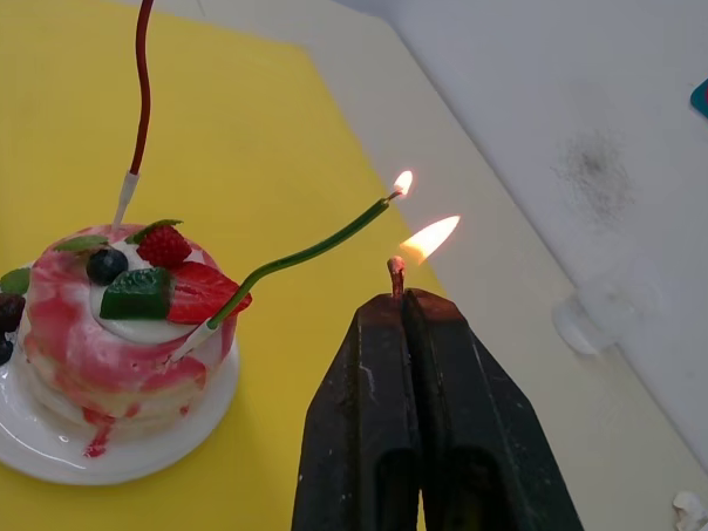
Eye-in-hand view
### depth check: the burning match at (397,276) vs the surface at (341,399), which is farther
The burning match at (397,276) is further away.

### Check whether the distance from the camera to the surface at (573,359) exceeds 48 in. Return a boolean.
false

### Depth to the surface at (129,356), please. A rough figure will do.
Maybe 17 cm.

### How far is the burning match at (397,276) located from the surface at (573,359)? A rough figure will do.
Roughly 46 cm in a straight line.

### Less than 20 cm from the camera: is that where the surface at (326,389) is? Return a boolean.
true

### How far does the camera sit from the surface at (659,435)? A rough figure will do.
50 cm from the camera.

